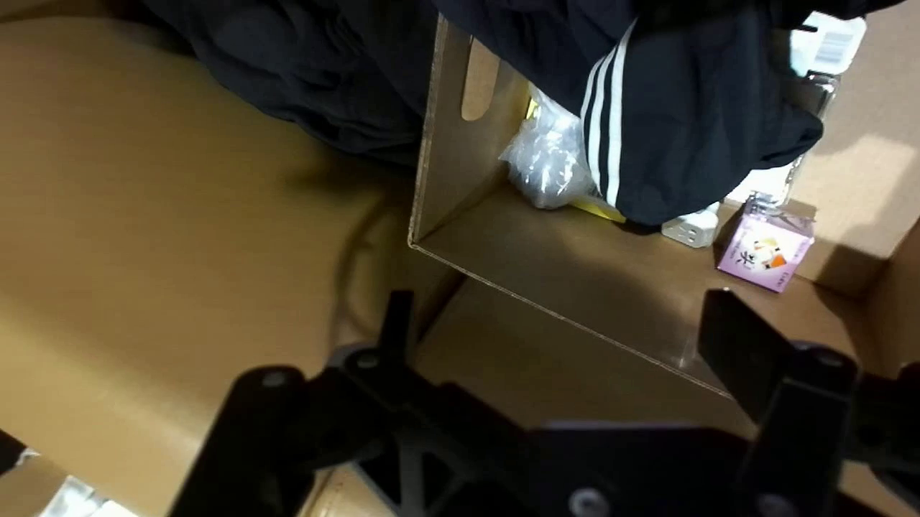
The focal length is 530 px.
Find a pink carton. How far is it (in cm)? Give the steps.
Pixel: (765, 250)
Edges: (750, 283), (784, 210)
Apparent span = √((784 - 750)² + (283 - 210)²) = 81 px
True span ≈ 7.7 cm
Depth = focal length × true span / apparent span = 530 × 7.7 / 81 = 50.4 cm
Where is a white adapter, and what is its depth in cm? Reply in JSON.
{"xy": [692, 227], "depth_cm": 54.2}
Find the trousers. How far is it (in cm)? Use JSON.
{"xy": [690, 121], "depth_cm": 38.2}
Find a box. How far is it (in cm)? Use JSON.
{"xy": [575, 276], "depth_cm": 46.6}
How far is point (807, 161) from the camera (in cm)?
50.5
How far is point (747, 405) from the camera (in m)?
0.136
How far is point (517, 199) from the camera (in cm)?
57.1
